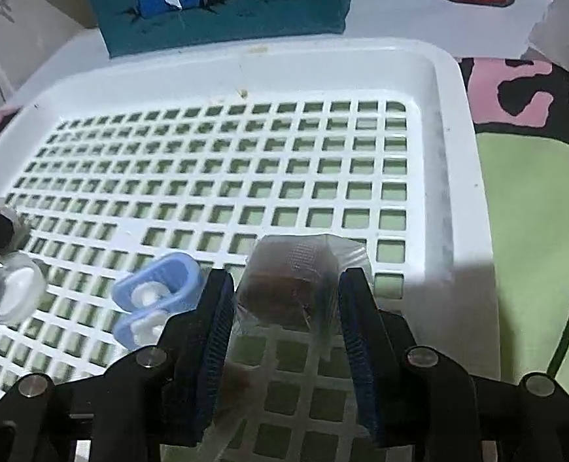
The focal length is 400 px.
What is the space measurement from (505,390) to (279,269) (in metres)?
0.070

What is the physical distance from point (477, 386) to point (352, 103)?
174 mm

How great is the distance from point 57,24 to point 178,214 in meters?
0.485

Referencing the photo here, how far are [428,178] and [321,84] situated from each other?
0.094 metres

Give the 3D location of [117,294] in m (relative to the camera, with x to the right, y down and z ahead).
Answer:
(-0.066, 0.026, 0.149)

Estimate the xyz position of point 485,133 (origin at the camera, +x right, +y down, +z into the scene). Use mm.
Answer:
(109, -50, 193)

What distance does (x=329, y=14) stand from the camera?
296 mm

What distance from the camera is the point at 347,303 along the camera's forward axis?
0.106 meters

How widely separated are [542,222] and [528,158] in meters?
0.042

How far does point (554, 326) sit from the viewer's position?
128 millimetres

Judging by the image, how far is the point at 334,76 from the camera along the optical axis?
22.0 centimetres

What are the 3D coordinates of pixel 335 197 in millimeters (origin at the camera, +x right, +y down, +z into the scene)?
(23, -15, 179)

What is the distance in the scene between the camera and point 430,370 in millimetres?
77

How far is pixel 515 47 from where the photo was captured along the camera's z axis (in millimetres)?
241

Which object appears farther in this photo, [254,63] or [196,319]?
[254,63]

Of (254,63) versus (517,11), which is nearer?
(254,63)

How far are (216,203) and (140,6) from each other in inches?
10.62

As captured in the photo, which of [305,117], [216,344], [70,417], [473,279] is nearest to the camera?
[70,417]

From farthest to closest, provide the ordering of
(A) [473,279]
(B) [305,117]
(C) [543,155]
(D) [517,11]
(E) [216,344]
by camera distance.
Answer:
(D) [517,11]
(B) [305,117]
(C) [543,155]
(A) [473,279]
(E) [216,344]

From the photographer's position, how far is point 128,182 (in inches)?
8.48

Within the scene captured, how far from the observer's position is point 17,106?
1.124ft

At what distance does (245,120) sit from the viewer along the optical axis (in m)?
0.226

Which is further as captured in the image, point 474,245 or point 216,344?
point 474,245
